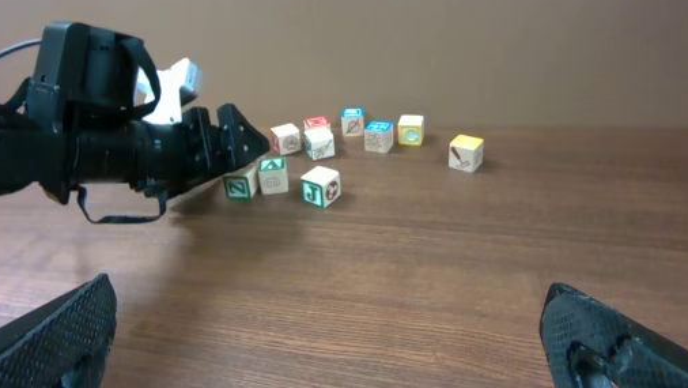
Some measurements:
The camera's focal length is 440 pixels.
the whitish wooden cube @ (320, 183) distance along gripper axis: 32.5 cm
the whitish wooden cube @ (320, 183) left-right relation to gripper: left
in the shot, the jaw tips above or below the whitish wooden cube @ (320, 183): below
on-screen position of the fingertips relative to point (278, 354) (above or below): above
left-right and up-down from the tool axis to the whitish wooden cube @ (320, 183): left: 1.1 cm; down: 15.7 cm
